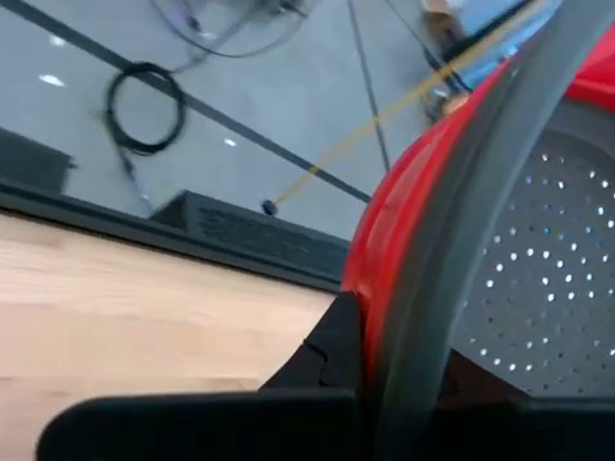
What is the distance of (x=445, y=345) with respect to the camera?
6.0 cm

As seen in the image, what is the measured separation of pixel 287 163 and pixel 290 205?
0.866 feet

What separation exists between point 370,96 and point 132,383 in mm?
3511

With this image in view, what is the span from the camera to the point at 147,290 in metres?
0.37

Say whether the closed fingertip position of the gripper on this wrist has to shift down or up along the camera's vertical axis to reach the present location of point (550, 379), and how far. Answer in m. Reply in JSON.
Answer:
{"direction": "down", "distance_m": 0.037}

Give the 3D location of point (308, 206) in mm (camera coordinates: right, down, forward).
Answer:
(6, -124, 2185)

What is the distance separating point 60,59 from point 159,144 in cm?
42.0

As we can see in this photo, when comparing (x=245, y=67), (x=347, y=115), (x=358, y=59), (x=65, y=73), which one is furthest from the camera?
(x=358, y=59)

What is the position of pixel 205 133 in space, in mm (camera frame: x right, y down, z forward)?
(-438, -417, 1811)

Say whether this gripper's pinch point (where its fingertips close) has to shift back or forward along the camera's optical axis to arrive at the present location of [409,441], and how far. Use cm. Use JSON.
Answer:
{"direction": "back", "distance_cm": 4.8}

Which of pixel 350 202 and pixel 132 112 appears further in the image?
pixel 350 202

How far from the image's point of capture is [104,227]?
0.34m

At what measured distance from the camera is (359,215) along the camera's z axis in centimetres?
257.4

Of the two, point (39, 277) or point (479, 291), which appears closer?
point (479, 291)

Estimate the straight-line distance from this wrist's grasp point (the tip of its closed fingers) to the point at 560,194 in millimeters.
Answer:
93

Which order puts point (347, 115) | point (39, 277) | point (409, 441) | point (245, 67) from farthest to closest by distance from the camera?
point (347, 115) → point (245, 67) → point (39, 277) → point (409, 441)

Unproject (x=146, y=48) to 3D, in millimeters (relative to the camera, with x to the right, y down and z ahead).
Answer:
(-667, -760, 1747)

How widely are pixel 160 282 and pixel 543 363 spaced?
0.32 metres

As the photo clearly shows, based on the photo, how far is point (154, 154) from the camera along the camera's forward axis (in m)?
1.48

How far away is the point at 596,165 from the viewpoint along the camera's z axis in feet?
0.48

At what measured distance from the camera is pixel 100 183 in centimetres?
134.7

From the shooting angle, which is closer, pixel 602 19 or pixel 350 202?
pixel 602 19

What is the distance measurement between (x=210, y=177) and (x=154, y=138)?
27.5cm

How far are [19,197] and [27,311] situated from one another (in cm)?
8.1

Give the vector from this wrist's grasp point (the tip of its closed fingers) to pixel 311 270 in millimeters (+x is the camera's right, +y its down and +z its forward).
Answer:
(-8, 31, 418)

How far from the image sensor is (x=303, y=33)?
297.8cm

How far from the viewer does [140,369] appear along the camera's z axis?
0.34 m
